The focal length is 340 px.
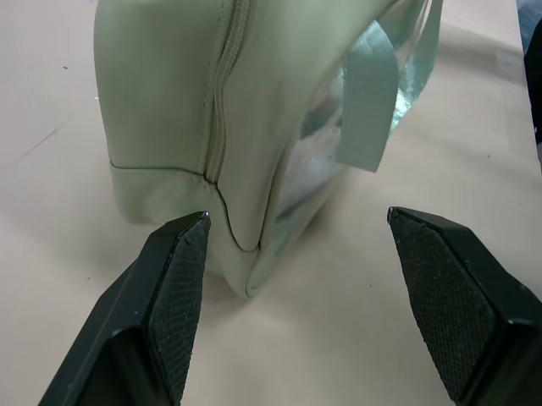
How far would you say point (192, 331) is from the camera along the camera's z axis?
8.0 centimetres

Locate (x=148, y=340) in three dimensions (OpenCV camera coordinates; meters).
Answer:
(-0.021, 0.024, 0.058)

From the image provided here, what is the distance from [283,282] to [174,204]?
0.303 feet

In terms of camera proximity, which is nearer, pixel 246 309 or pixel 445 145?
pixel 246 309

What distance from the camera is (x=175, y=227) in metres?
0.085

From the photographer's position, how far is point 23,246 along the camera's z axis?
0.207 meters

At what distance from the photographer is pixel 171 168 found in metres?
0.127

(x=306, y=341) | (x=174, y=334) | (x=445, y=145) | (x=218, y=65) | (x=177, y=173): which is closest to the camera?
(x=174, y=334)

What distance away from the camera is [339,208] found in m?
0.237

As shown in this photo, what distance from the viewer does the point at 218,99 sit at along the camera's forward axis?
10.7cm

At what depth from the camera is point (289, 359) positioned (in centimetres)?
17.5

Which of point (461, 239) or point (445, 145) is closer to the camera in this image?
point (461, 239)

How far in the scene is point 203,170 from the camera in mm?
124

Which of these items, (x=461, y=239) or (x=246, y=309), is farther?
(x=246, y=309)

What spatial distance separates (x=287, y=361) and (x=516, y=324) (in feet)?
0.453

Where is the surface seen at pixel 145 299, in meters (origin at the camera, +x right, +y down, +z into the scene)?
(-0.023, 0.017, 0.061)

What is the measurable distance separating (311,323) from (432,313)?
0.118 meters

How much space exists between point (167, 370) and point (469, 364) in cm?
5.8

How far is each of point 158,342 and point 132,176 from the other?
0.089 meters

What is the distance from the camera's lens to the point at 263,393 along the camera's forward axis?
16.3 cm

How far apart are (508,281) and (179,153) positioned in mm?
105

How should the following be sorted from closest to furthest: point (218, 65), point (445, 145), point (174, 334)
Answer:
point (174, 334) → point (218, 65) → point (445, 145)

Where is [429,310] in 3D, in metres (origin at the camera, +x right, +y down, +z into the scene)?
(0.037, 0.025, 0.079)
